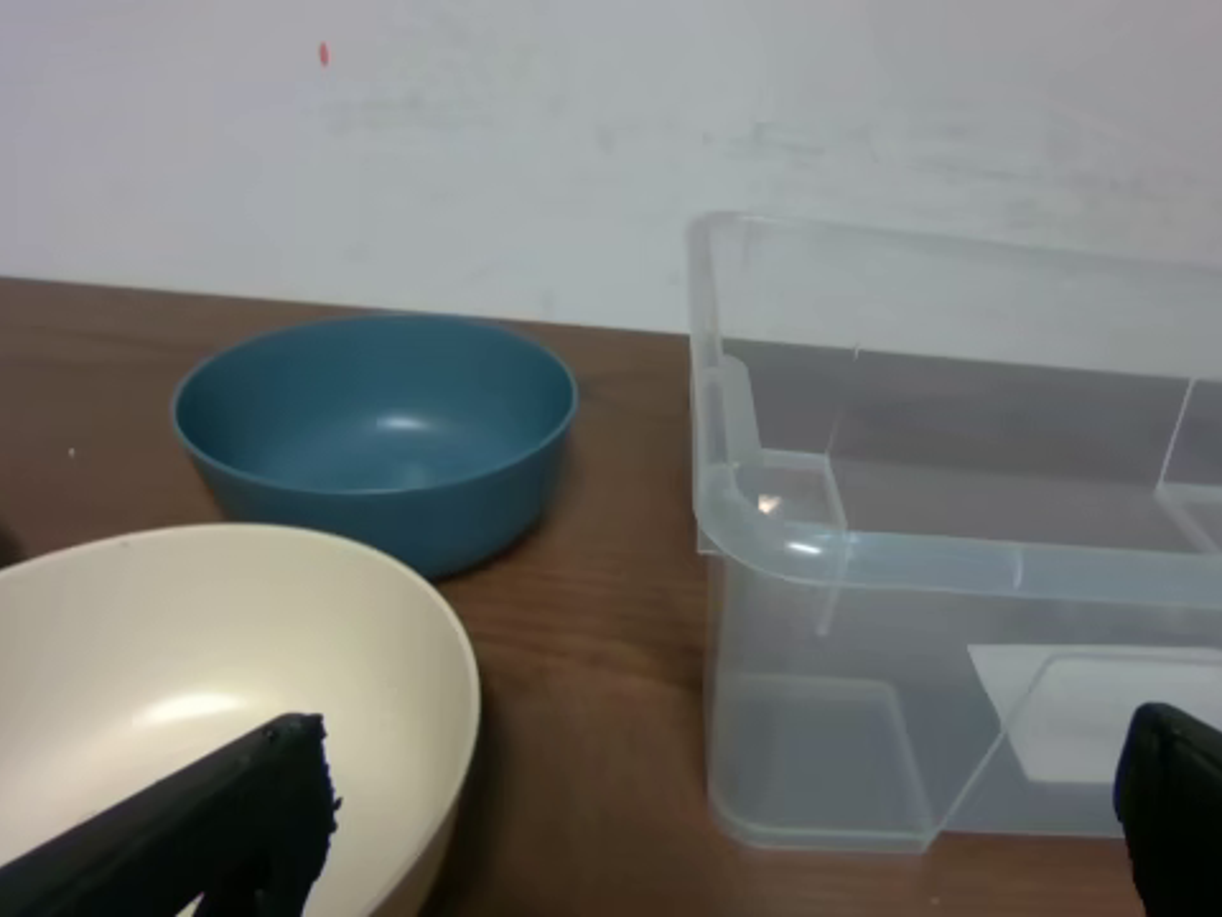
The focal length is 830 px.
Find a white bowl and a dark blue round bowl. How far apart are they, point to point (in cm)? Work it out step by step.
White bowl: at (118, 653), depth ~ 27.1 cm
Dark blue round bowl: at (372, 429), depth ~ 43.0 cm
Difference in the image plane ~ 8.3 cm
Depth difference = 43.0 - 27.1 = 15.9 cm
Straight-line distance = sqrt(difference in the image plane**2 + depth difference**2) = sqrt(8.3**2 + 15.9**2) = 17.9 cm
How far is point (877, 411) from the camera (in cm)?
44.7
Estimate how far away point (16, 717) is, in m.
0.253
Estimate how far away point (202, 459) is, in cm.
30.4
